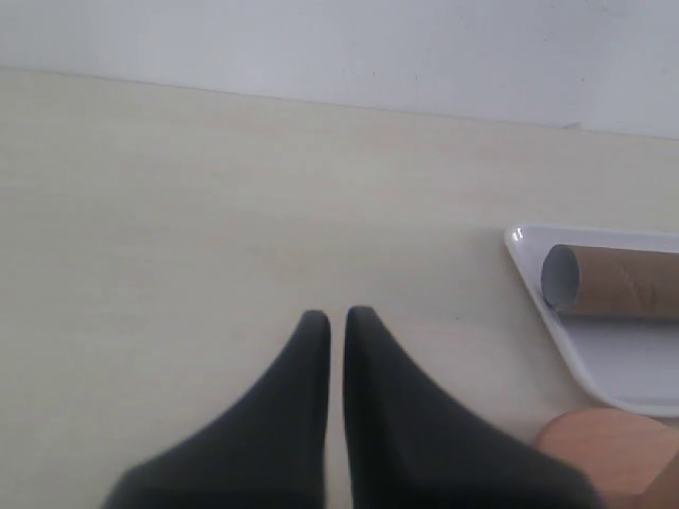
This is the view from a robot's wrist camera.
1. I need to know if the tray is closer than 80 centimeters to the camera. Answer in JSON.
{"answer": true}
2. In this picture, how far from the camera is the surface at [377, 402], in cm? Answer in JSON.
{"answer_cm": 7.7}
